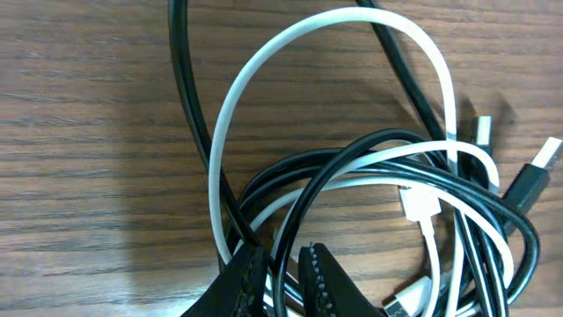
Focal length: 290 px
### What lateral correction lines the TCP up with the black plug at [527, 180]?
Right by 10.2 cm

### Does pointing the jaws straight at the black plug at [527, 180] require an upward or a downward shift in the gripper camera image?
Up

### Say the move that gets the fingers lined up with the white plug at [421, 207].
Right by 5.8 cm; up by 0.2 cm

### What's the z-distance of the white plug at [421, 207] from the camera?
11.9 cm

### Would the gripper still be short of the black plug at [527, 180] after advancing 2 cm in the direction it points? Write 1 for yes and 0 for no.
1

